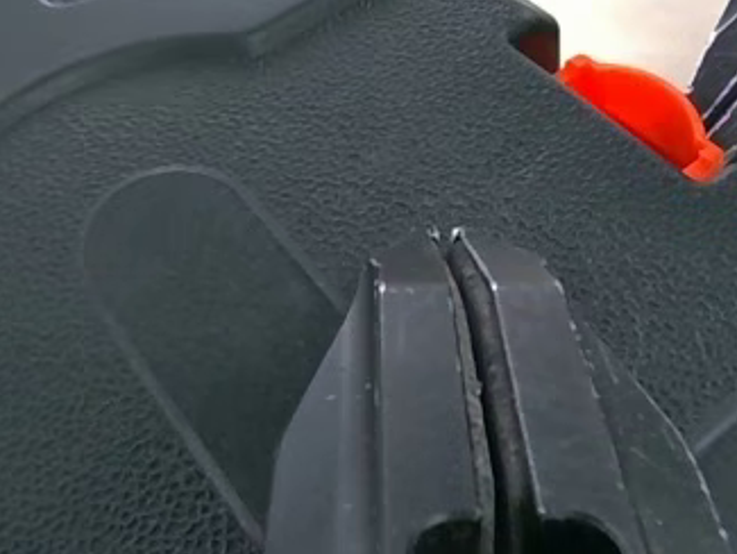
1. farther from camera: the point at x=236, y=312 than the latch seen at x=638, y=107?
no
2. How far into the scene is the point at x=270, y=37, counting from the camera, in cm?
Estimated at 13.4 cm.
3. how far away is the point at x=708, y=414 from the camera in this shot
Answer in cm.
It's roughly 10.4 cm from the lens.
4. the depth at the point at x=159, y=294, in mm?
112 mm.
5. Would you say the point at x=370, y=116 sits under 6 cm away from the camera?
no
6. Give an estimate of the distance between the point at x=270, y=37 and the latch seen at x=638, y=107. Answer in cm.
Looks like 5.6 cm.
